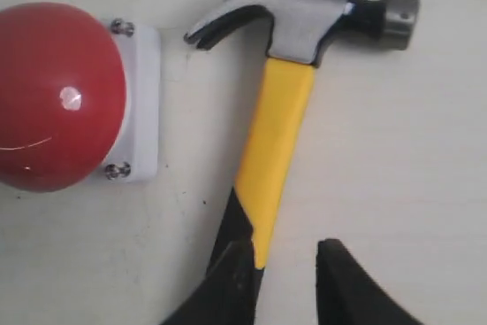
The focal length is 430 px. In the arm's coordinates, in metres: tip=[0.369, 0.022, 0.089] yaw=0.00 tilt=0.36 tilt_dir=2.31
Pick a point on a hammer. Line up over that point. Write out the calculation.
Hammer: pixel (309, 9)
Spot straight below the gripper: (333, 197)
Error right in the image ≈ -0.012 m
Error up in the image ≈ 0.092 m
Image right, in the arm's axes = (cos(yaw), sin(yaw)) = (cos(0.00), sin(0.00)) = (1.000, 0.000)
Image up, in the arm's axes = (-sin(yaw), cos(yaw)) = (0.000, 1.000)
Move = error right × image right + error up × image up = -0.012 × (1.000, 0.000) + 0.092 × (0.000, 1.000) = (-0.012, 0.092) m
Goal = tip + move = (0.369, 0.022) + (-0.012, 0.092) = (0.357, 0.114) m
Length of the move = √((-0.012)² + 0.092²) = 0.093 m
Lined up already (within 0.02 m)? 0.093 ≥ 0.02, so no
